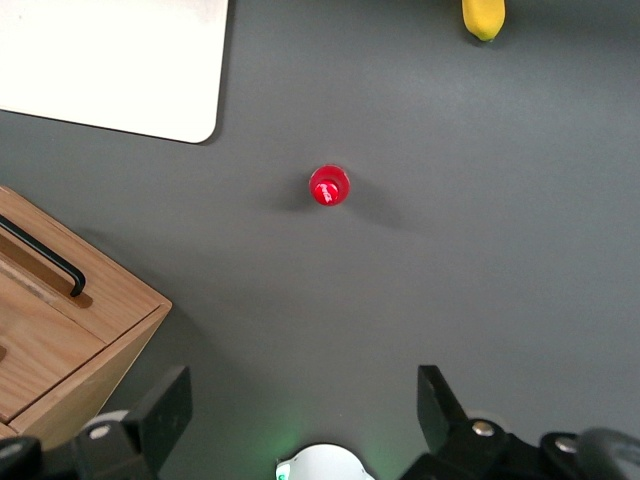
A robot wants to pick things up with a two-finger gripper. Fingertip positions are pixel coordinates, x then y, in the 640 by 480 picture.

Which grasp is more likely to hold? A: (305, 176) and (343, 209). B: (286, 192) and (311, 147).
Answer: A

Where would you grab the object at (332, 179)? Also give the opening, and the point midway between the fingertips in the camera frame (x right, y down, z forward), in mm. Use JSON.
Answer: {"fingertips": [[327, 158], [337, 215]], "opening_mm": 74, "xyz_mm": [10, -67, 491]}

